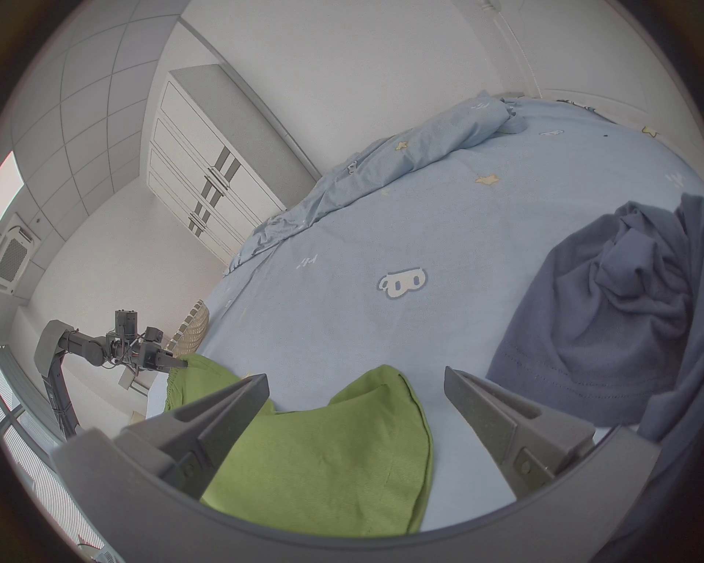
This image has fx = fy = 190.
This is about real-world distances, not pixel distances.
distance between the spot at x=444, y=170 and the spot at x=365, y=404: 15.2 in
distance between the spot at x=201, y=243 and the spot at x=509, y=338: 113.1 in
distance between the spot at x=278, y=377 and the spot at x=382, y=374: 5.3 in
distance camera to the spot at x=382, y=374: 4.6 in
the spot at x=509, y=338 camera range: 3.5 in
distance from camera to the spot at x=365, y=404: 4.3 in
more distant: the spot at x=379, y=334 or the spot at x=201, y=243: the spot at x=201, y=243
